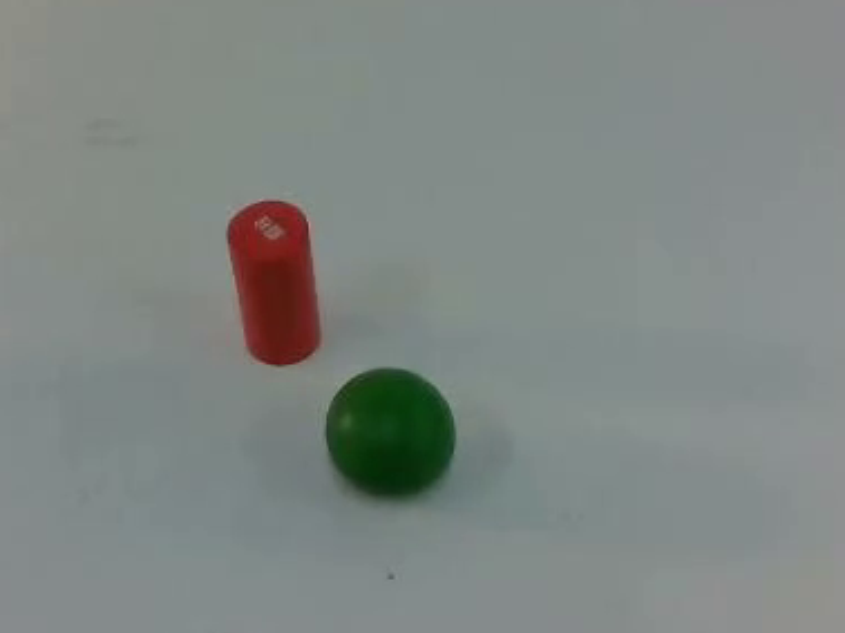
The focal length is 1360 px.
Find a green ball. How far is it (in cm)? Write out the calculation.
Location: (390, 430)
Edges: (325, 432), (454, 432)
Size in pixels = 454 - 325 = 129 px
True size ≈ 4.3 cm
Distance = focal length × true size / size in pixels = 1360 × 4.3 / 129 = 45.3 cm
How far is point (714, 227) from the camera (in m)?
0.542
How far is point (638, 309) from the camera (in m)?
0.516
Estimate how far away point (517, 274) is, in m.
0.533
